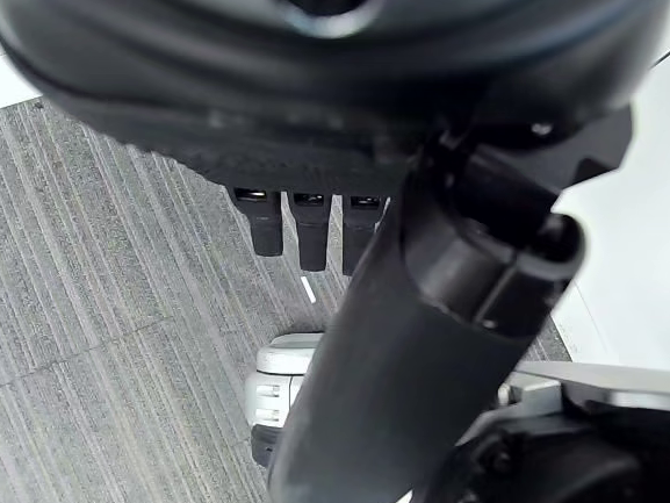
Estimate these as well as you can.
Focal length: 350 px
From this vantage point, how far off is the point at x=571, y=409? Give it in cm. Around 7.2 centimeters.
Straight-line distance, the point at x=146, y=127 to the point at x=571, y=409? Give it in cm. The distance is about 9.9 centimeters.
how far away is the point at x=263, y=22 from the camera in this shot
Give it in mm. 44 millimeters or so.
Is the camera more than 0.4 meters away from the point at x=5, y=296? Yes
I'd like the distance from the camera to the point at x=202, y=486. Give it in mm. Roughly 520 millimeters.
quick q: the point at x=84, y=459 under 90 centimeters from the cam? Yes
